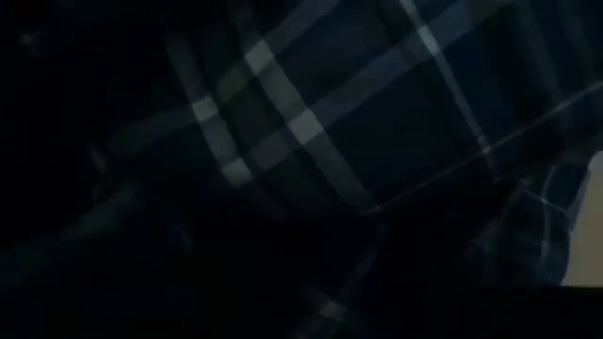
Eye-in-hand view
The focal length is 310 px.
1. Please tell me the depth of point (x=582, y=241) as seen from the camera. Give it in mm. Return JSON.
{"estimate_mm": 119}
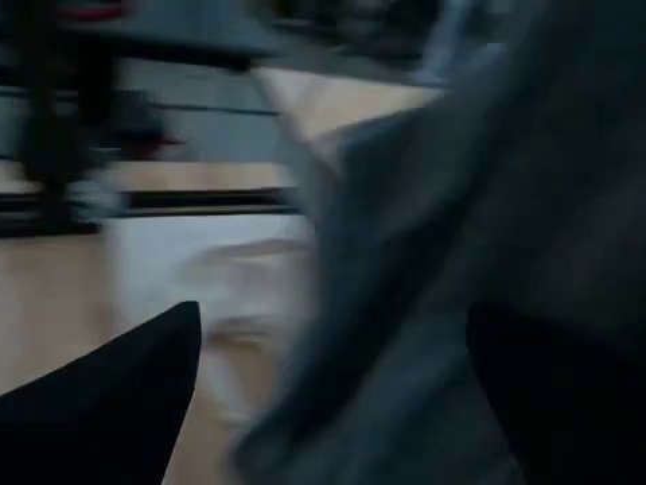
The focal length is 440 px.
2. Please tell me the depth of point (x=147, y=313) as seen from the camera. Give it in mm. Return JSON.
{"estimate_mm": 488}
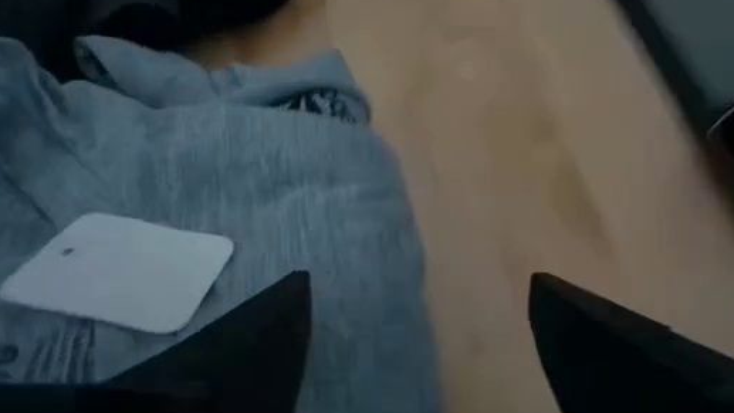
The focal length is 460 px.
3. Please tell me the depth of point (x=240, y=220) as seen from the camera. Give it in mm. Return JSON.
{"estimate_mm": 141}
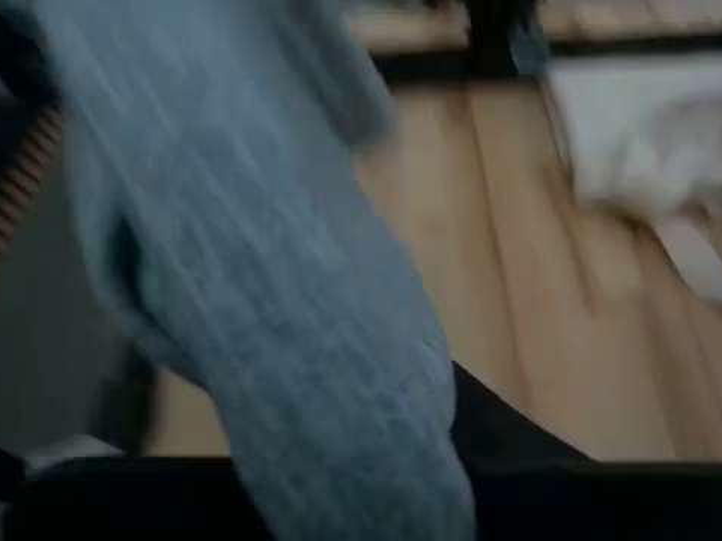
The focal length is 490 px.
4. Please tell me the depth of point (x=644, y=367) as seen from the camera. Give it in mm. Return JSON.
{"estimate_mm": 435}
